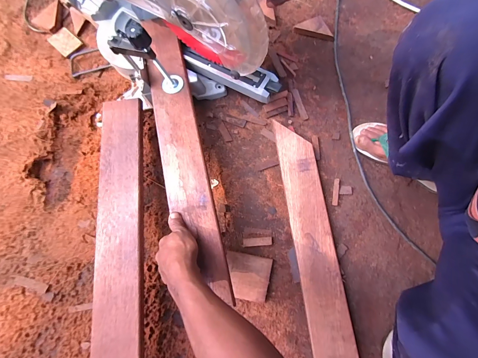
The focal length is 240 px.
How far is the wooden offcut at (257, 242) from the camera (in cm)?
57.7
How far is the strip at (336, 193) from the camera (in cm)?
59.5
